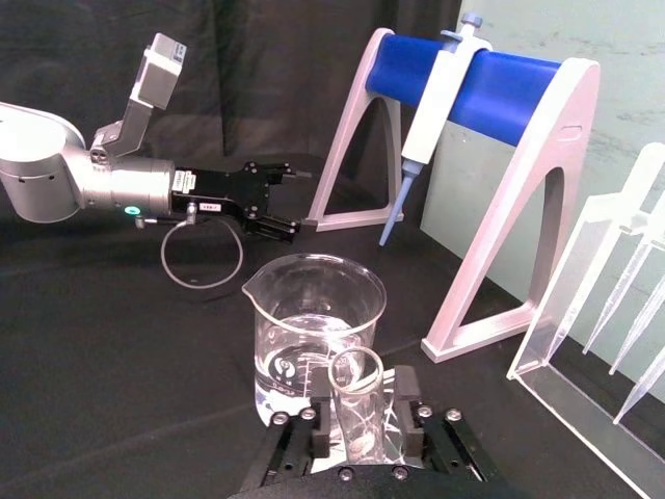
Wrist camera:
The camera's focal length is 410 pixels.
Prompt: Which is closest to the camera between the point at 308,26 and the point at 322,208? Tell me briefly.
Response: The point at 322,208, I think.

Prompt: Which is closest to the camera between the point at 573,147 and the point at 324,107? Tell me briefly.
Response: The point at 573,147, I think.

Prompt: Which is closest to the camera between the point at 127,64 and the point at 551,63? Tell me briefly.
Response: The point at 551,63, I think.

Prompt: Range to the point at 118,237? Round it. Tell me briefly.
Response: 53 cm from the camera.

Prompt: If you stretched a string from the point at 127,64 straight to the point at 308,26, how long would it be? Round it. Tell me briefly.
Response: They're about 34 cm apart.

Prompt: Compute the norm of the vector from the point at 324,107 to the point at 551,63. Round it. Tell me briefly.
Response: Somewhere around 62 cm.

